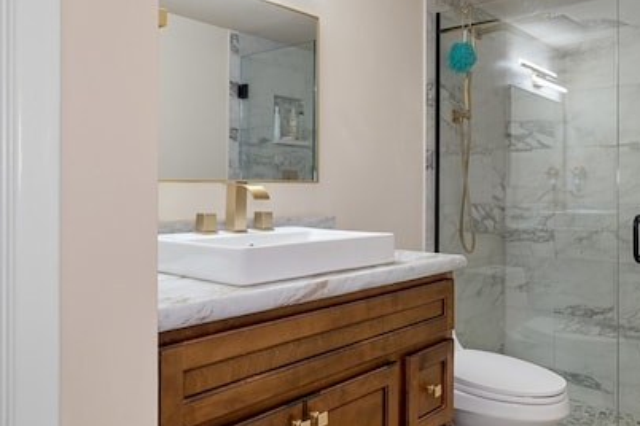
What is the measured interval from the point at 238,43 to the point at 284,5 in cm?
27

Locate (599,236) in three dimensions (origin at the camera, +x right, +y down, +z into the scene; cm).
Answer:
(140, 12, 274)

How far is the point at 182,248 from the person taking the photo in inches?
55.7

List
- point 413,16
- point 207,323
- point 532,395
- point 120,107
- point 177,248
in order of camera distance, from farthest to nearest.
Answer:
point 413,16, point 532,395, point 177,248, point 207,323, point 120,107

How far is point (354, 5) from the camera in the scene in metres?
2.34

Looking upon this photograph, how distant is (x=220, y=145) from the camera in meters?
1.90

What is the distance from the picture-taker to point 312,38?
7.09 feet

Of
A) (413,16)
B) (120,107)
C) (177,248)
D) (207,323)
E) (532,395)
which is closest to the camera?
(120,107)

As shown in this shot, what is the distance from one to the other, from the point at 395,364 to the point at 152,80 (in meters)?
1.09

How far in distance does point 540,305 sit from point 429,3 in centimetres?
163

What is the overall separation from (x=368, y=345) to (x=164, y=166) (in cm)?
82

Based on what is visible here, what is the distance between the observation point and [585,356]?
2742mm

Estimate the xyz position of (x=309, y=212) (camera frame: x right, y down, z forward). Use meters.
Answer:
(-0.04, 0.00, 2.18)

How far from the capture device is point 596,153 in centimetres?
270

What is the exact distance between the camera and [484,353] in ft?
7.76

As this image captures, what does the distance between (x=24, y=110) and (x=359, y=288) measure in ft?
2.96

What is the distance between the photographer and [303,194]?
2.16 m

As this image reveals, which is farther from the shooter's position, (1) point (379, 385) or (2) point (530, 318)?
(2) point (530, 318)

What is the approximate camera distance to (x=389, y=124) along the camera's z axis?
2.52 metres

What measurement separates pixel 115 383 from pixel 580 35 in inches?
106

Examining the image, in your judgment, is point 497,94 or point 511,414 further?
point 497,94

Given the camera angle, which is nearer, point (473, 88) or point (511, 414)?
point (511, 414)

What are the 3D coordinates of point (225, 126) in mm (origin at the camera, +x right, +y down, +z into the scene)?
(-315, -291, 1911)
